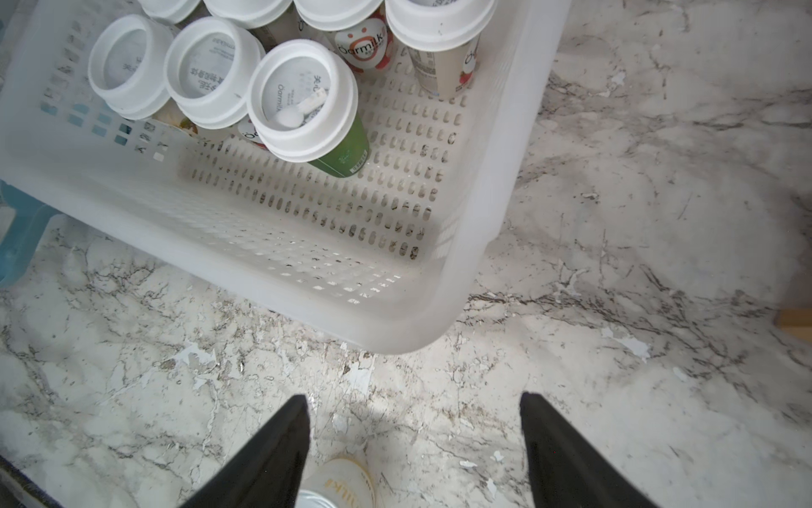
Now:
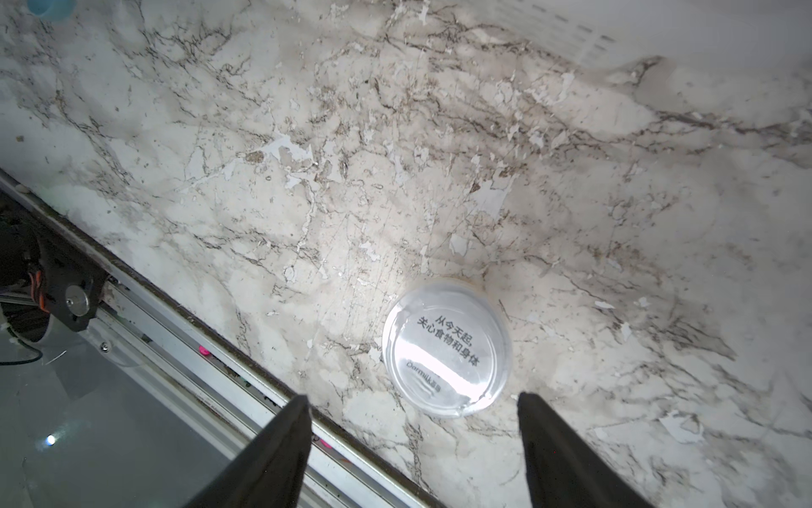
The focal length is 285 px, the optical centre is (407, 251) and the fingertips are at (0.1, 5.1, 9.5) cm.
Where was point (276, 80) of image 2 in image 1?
[188, 300]
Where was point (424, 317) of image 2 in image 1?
out of view
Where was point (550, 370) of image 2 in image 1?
out of view
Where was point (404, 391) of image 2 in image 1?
out of view
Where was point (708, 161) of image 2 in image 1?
[509, 327]
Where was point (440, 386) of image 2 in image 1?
out of view
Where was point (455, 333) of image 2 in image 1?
out of view
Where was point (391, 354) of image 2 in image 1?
out of view
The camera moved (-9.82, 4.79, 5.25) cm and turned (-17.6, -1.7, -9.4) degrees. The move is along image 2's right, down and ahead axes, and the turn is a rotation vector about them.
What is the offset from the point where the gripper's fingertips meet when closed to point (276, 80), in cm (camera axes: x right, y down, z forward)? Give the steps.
In image 1: (188, 300)
Lens distortion: small, but non-square pixels can throw off triangulation
Estimated depth ≈ 22.1 cm
Right of the camera ≈ -10.2 cm
Down from the camera ≈ -12.4 cm
From the fingertips = (right, down, depth) - fingertips = (-10.2, -12.4, 22.1) - (0.1, 5.1, 9.5) = (-10.3, -17.5, 12.6) cm
If I closed now, would that point be between the fingertips? no
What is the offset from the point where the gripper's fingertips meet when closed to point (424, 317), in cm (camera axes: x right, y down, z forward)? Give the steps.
In image 1: out of view, so can't triangulate
Estimated depth ≈ 15.6 cm
Right of the camera ≈ 0.9 cm
Down from the camera ≈ 3.4 cm
From the fingertips = (right, down, depth) - fingertips = (0.9, 3.4, 15.6) - (0.1, 5.1, 9.5) = (0.8, -1.7, 6.1) cm
If I closed now, would that point be between the fingertips? no
